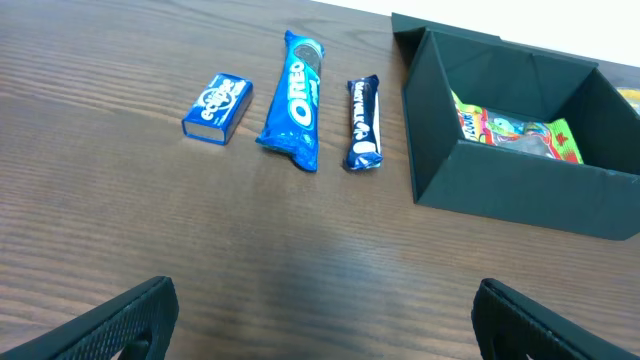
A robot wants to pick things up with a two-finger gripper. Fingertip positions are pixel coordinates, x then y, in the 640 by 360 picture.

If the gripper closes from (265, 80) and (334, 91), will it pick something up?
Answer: Yes

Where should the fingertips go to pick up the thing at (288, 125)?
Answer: [[269, 93], [326, 103]]

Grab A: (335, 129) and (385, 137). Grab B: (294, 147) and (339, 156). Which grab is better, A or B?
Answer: A

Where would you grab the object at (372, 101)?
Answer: [[337, 122], [384, 130]]

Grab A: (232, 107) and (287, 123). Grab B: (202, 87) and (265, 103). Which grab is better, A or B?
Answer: B

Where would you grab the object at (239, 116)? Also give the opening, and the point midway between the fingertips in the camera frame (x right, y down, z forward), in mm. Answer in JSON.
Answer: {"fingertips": [[191, 98], [260, 116]], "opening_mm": 71, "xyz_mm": [-95, -72, 318]}

